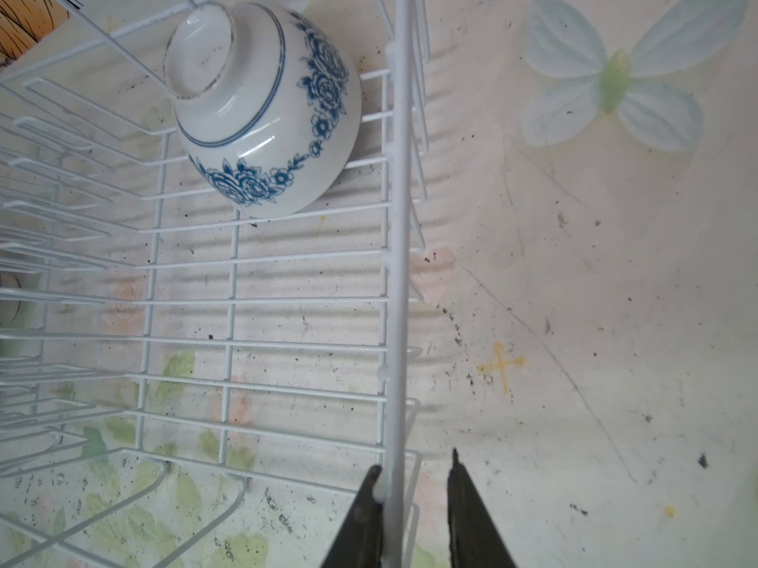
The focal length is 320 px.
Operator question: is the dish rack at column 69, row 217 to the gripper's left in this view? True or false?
true
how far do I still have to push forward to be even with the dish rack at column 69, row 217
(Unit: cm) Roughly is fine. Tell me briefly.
Roughly 27cm.
